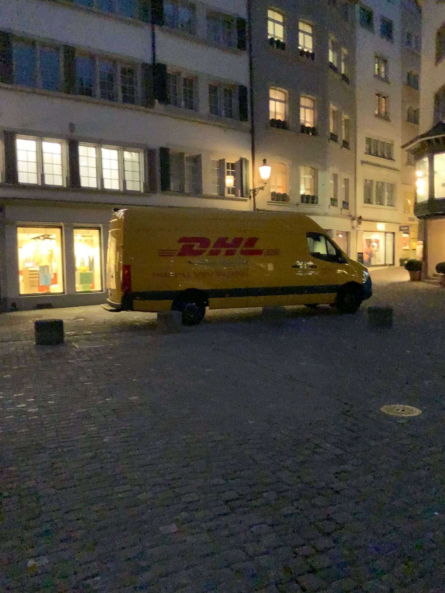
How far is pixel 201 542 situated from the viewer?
7.62 feet

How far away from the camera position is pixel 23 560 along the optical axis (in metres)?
2.22

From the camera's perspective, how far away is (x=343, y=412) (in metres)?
4.15

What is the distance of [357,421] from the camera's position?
390cm

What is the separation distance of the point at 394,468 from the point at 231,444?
43.4 inches

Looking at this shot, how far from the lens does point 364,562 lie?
84.4 inches

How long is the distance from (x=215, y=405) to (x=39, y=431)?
152cm

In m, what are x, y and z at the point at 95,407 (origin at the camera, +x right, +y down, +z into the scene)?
(-1.16, 1.08, 4.49)

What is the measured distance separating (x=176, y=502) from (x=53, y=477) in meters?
0.90

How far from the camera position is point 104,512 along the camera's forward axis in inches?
103

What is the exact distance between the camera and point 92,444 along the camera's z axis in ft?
11.8

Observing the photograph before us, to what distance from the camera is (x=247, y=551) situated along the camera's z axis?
2246mm

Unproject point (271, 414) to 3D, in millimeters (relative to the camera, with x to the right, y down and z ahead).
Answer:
(423, 1063, 4184)

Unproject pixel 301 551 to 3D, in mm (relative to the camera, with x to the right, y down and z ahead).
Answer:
(363, 1190, 2234)

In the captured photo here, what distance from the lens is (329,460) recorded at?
3.18 meters
